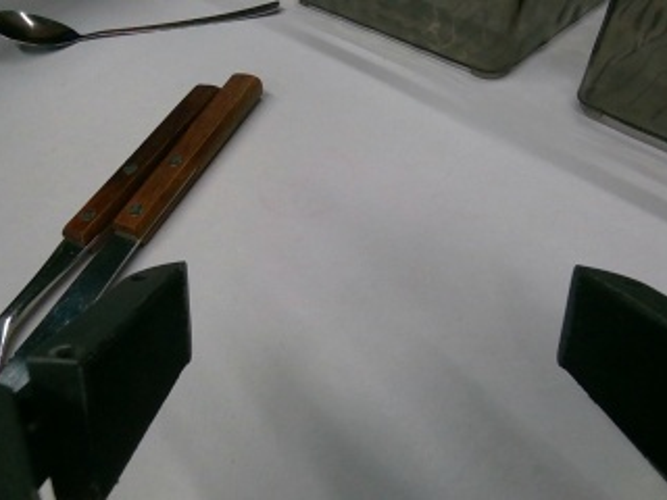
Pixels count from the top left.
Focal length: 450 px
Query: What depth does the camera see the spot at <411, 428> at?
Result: around 120 mm
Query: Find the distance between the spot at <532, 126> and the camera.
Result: around 182 mm
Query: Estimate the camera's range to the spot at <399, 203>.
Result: around 167 mm
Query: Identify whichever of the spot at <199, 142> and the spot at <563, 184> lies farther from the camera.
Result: the spot at <199, 142>
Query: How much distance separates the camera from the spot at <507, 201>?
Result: around 160 mm
